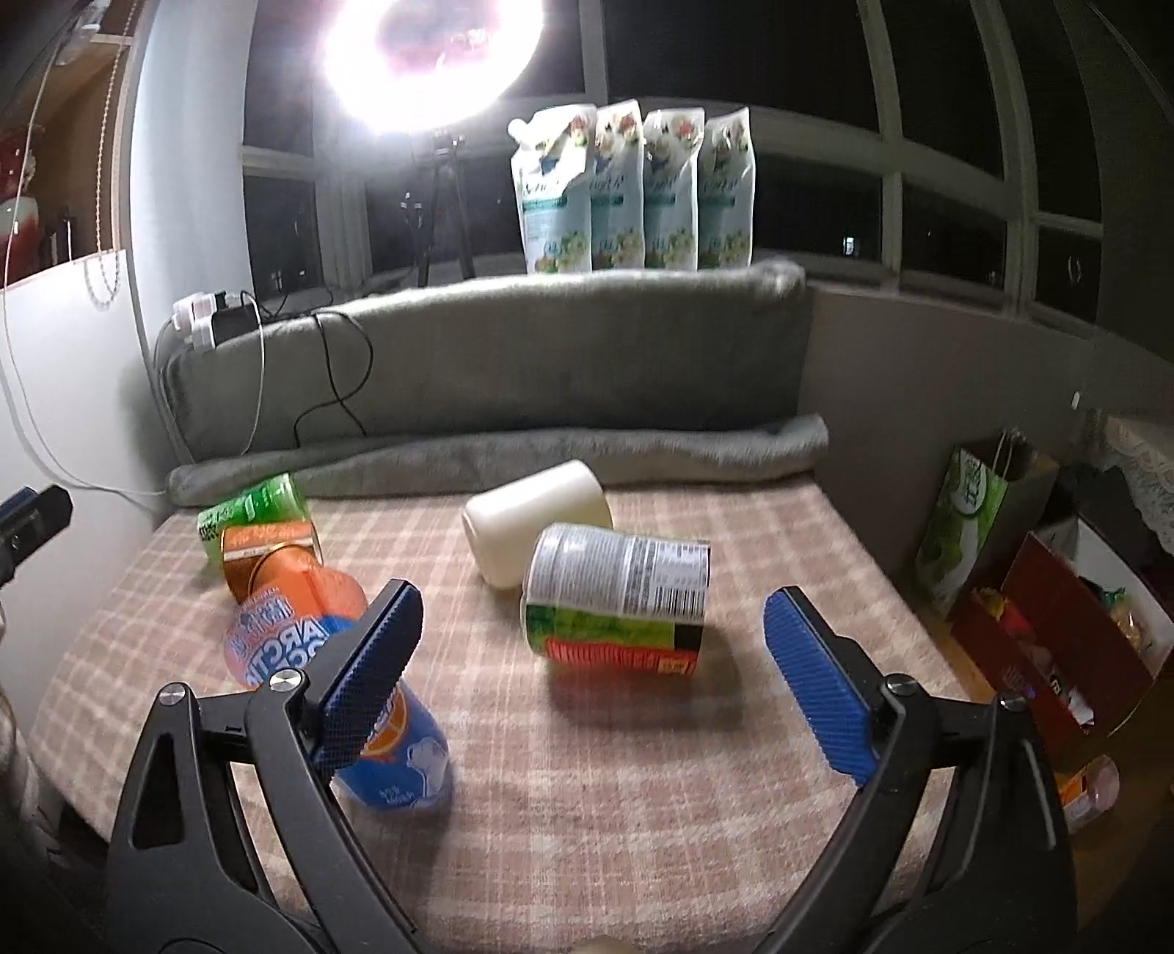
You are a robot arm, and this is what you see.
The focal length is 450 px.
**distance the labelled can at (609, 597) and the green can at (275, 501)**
329 millimeters.

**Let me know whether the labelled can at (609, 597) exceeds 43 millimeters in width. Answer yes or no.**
Yes.

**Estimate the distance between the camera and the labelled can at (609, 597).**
220 millimeters.

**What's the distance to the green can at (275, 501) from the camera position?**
346 millimeters.

